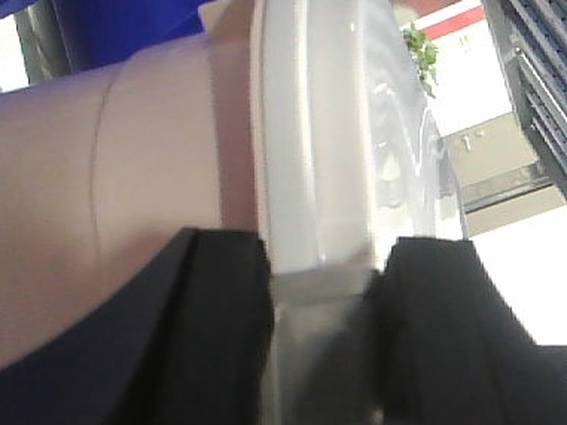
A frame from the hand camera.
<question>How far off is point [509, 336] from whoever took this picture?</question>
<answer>0.091 metres</answer>
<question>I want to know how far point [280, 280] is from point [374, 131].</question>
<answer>0.032 metres</answer>
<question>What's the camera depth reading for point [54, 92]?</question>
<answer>0.183 metres</answer>
